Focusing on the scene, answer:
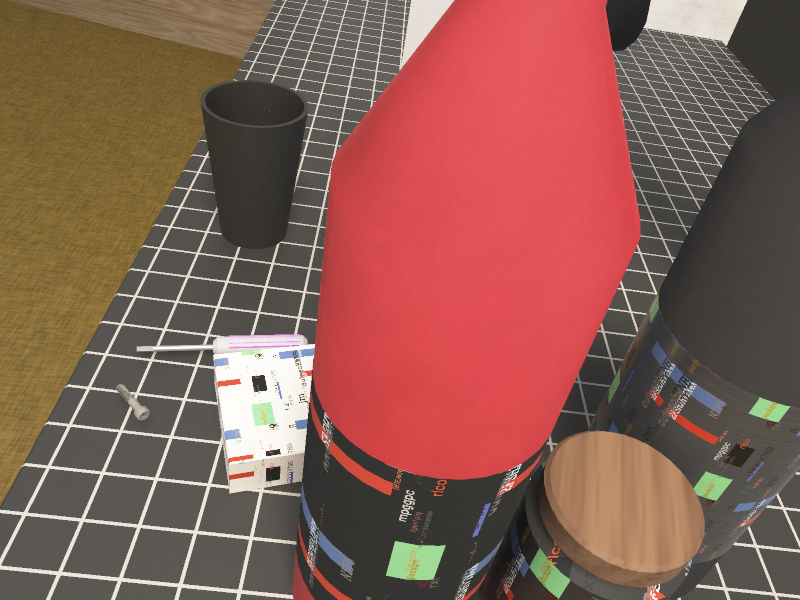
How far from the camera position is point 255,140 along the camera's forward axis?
0.461m

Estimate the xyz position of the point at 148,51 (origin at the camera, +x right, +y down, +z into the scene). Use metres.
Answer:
(-1.087, -1.074, 2.963)

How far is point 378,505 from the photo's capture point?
226 millimetres

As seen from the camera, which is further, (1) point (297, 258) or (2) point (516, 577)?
(1) point (297, 258)

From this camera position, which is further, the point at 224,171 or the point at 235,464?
the point at 224,171

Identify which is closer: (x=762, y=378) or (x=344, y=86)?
(x=762, y=378)

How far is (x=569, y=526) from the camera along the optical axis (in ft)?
0.846

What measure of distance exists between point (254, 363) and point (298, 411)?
4.4 centimetres

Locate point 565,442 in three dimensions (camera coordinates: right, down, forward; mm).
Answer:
(69, 60, 288)

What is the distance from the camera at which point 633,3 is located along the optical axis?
571 millimetres

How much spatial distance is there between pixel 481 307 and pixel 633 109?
78.0cm

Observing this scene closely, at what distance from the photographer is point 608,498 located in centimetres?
26.9

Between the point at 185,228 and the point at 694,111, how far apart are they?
67.0 centimetres

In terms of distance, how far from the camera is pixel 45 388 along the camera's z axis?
5.061ft

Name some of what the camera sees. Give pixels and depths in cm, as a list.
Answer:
- screwdriver (236, 344): 43.5 cm
- jar (599, 526): 25.9 cm

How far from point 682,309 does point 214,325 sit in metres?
0.305

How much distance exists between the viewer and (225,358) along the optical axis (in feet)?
1.331

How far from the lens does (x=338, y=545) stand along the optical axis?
254 mm
